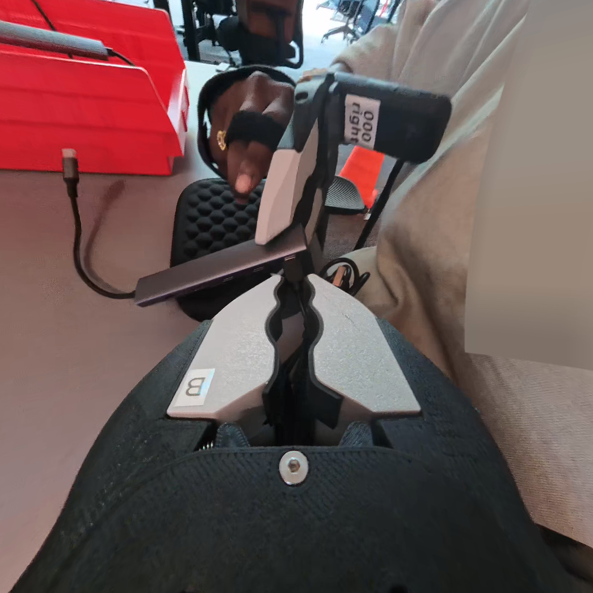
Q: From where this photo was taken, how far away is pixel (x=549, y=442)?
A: 116mm
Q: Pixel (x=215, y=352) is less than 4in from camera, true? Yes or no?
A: yes
